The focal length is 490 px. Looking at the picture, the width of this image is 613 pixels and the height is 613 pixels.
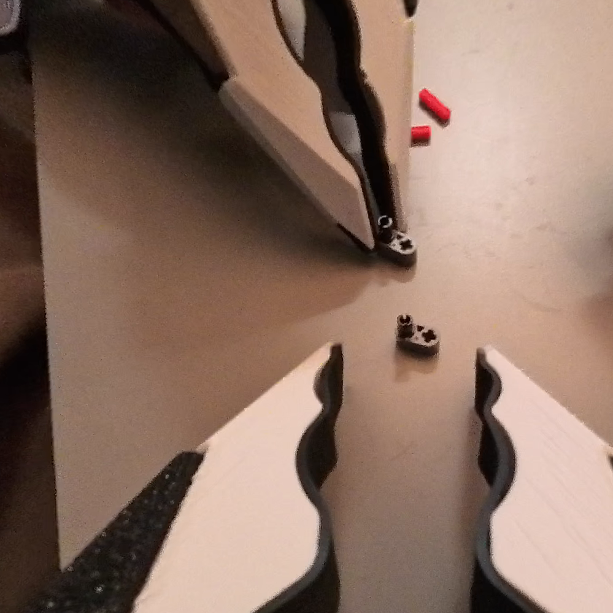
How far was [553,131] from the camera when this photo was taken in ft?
0.640

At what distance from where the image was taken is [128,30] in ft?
0.885

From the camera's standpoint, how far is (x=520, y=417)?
9.3cm

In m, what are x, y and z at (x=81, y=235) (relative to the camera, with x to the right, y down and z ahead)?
(-0.081, -0.023, 0.223)

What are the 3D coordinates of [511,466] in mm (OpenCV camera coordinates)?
(39, 31, 85)

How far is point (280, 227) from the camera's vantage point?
20.4cm

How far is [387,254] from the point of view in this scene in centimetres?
18.5

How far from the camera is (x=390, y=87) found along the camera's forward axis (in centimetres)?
17.0

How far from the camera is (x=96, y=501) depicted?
0.172 meters

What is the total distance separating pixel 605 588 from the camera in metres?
0.055

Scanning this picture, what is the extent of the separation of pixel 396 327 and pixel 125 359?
0.319 feet

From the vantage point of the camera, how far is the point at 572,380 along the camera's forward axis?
0.149 meters

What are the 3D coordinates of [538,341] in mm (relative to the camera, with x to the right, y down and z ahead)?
(81, 12, 158)
